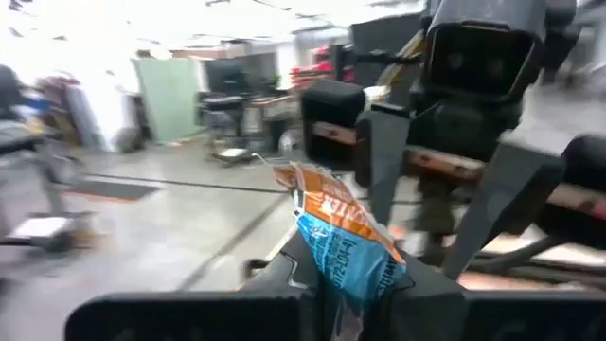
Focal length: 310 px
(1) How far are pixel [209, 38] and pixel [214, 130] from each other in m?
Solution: 1.5 metres
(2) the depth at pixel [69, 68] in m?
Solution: 4.1 metres
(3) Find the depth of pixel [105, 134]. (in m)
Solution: 4.6 metres
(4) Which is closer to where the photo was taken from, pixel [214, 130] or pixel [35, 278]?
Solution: pixel [35, 278]
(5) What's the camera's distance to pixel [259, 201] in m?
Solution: 3.3 metres
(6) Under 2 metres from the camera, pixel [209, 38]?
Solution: no
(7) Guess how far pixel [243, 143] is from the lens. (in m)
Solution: 4.7 metres
